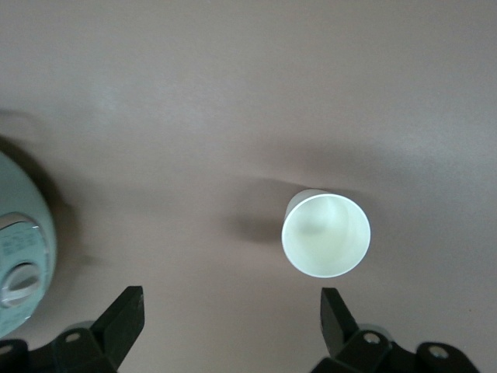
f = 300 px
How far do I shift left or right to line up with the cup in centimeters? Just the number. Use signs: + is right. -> 9.6
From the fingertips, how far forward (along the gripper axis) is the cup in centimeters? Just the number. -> 18.1
